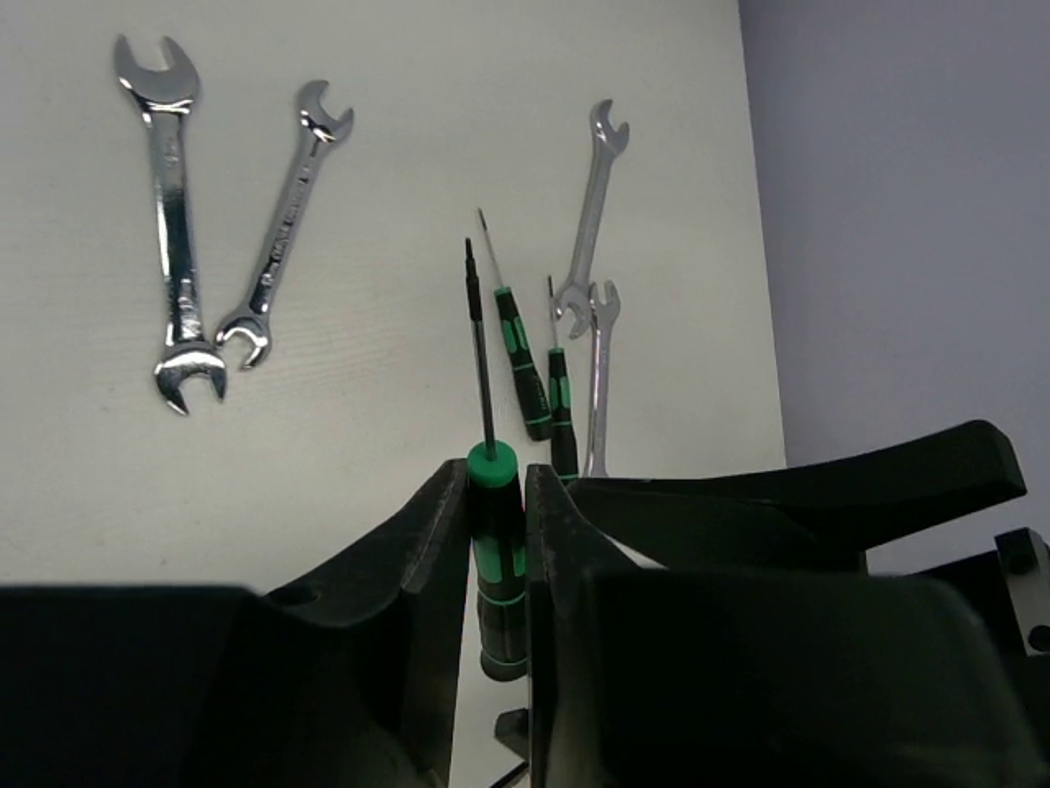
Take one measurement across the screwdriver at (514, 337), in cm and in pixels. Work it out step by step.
Real size ≈ 14.6 cm
Edges: (479, 208), (543, 439)
Apparent size = √((543 − 479)² + (439 − 208)²) = 240 px
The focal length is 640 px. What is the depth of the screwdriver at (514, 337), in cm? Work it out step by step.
Depth = focal length × real size ÷ apparent size = 640 × 14.6 ÷ 240 = 38.9 cm
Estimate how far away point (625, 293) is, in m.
0.48
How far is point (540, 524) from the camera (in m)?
0.10
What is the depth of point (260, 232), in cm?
29.4
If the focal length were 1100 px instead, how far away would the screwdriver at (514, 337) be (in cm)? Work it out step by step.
Depth = focal length × real size ÷ apparent size = 1100 × 14.6 ÷ 240 = 66.9 cm
